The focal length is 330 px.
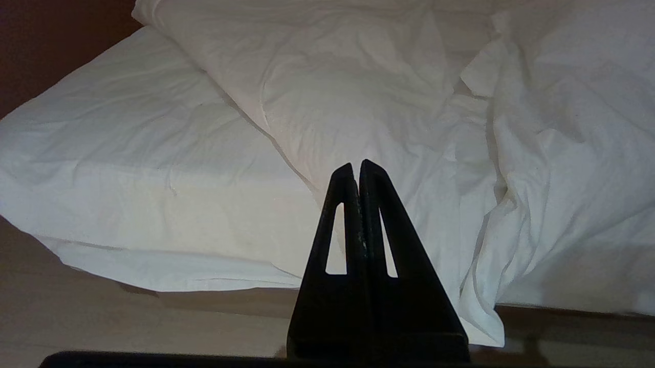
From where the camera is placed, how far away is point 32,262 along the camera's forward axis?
1030 millimetres

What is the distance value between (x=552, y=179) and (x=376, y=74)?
0.948 ft

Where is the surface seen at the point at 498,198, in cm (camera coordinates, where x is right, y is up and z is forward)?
(19.8, -1.2, 38.7)

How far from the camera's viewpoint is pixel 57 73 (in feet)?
4.806

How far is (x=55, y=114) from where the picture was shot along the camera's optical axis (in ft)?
1.935

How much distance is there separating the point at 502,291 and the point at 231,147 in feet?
1.331

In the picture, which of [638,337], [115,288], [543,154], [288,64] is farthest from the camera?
[115,288]

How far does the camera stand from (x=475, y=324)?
344 mm

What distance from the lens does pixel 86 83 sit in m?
0.666

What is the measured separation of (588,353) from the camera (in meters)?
0.751

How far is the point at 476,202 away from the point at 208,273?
0.477 m

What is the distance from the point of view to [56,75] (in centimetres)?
146.0

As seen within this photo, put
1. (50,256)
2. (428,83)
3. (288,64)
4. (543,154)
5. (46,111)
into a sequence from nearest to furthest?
(543,154), (288,64), (428,83), (46,111), (50,256)

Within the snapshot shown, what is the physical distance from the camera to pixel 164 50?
0.776 m

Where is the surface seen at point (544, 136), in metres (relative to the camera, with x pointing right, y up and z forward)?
(0.257, 0.061, 0.395)

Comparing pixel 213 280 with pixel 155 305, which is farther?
pixel 155 305

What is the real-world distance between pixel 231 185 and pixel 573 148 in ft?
1.432

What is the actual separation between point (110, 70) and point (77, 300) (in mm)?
656

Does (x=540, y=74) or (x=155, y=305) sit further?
(x=155, y=305)

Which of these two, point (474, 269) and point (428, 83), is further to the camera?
point (428, 83)

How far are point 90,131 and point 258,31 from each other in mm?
332

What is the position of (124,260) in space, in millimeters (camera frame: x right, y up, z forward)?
(-392, -140, 642)

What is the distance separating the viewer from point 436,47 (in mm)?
651
